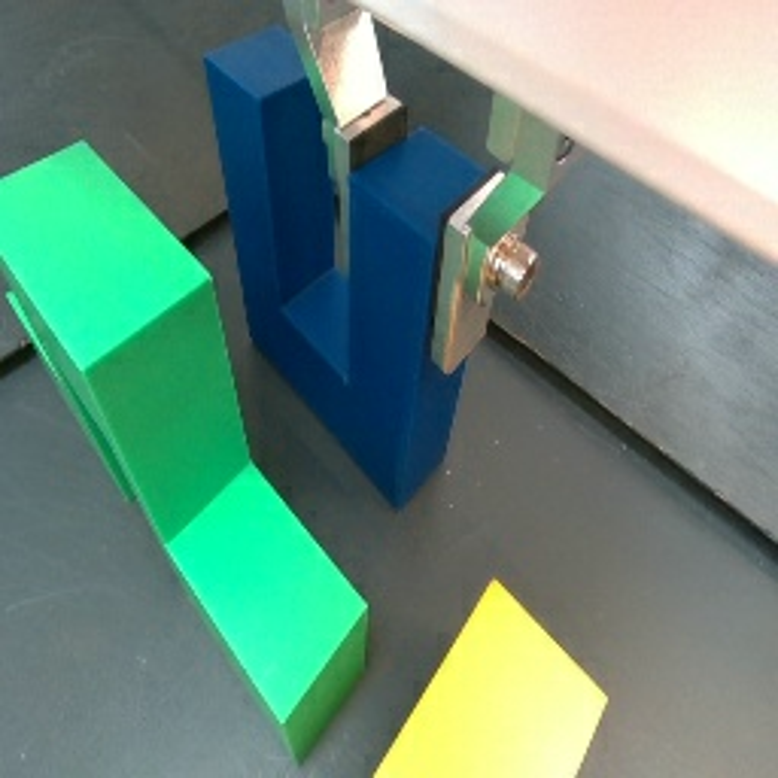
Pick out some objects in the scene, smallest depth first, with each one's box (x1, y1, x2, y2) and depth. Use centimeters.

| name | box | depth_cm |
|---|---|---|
| green block | [0, 143, 368, 757] | 9.7 |
| yellow block | [377, 580, 608, 778] | 12.4 |

